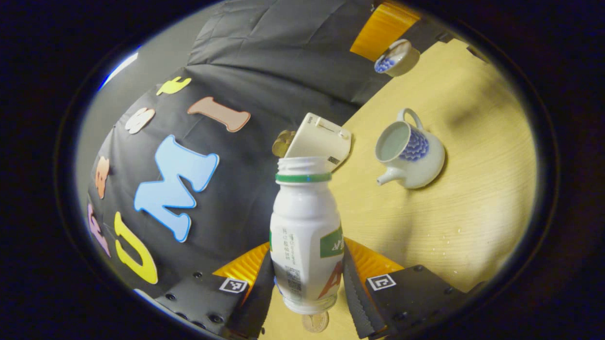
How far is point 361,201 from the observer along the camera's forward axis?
0.280 metres

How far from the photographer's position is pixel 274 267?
0.101m

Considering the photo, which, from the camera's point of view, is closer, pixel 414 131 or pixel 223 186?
pixel 414 131

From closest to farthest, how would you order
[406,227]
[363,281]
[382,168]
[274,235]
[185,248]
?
[363,281] → [274,235] → [406,227] → [382,168] → [185,248]

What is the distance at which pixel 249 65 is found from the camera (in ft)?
2.008

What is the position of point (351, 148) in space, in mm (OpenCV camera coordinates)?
(152, -77, 459)

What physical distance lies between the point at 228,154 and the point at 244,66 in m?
0.588

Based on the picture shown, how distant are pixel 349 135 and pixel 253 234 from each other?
474mm

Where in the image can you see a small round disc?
(315, 322)

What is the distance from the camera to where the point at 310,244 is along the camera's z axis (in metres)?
0.088

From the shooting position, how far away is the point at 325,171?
0.332 feet

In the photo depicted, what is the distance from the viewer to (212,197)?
45.9 cm

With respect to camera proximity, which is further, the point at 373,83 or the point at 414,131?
the point at 373,83

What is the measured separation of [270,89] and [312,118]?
42.0cm

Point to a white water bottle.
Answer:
(305, 229)

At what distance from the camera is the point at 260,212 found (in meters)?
0.498

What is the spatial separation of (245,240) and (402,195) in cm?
47.9

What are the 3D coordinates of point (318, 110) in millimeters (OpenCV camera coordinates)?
(75, -324, 695)

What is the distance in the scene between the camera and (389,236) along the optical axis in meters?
0.167
